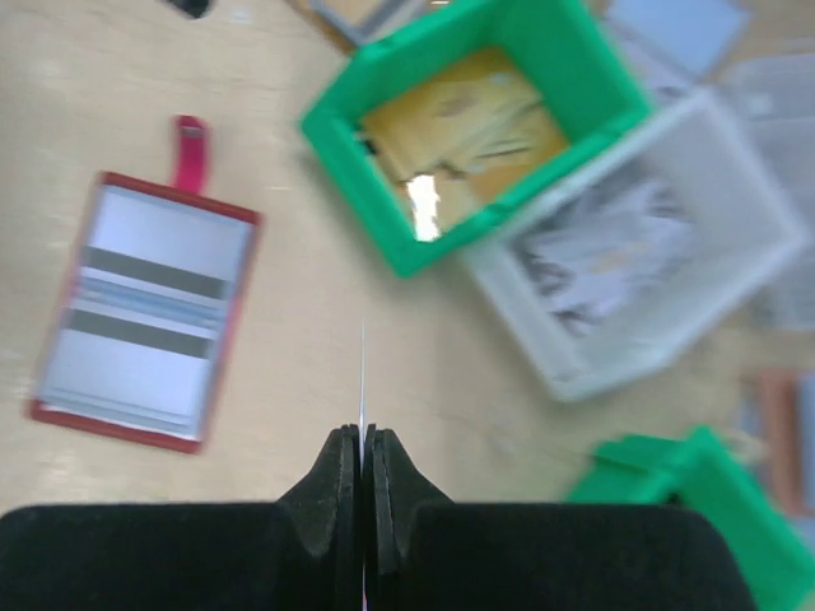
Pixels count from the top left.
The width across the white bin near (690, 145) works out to 121 mm.
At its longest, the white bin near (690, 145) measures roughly 190 mm.
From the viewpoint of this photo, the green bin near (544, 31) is 358 mm away.
